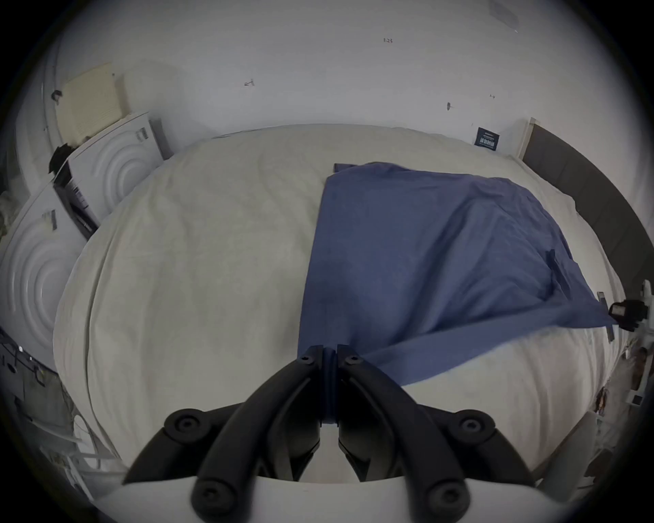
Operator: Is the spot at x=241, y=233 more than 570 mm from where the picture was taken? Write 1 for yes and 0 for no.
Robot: 0
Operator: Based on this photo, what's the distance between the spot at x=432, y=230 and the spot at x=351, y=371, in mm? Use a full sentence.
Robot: The segment joining the spot at x=432, y=230 and the spot at x=351, y=371 has a length of 218 mm.
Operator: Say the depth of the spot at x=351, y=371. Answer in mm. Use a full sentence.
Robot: Relative to the camera, the spot at x=351, y=371 sits at a depth of 76 mm.
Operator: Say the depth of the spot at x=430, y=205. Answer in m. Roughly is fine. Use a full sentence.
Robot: The depth of the spot at x=430, y=205 is 0.26 m.
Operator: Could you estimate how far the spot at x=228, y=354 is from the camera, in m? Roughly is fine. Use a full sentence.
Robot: The spot at x=228, y=354 has a depth from the camera of 0.17 m.
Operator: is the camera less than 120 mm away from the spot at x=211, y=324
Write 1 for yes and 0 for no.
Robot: 0
